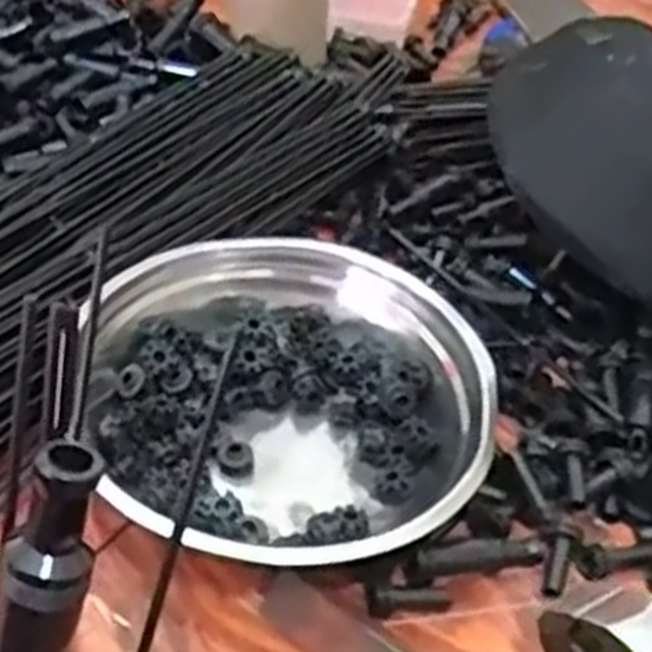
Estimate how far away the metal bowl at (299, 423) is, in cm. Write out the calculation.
Edge pixels: (86, 401), (496, 401)
True size: about 21.6 cm
Apparent size = 496 - 86 = 410 px
Focal length: about 1090 px
Depth = focal length * true size / apparent size = 1090 * 21.6 / 410 = 57.4 cm
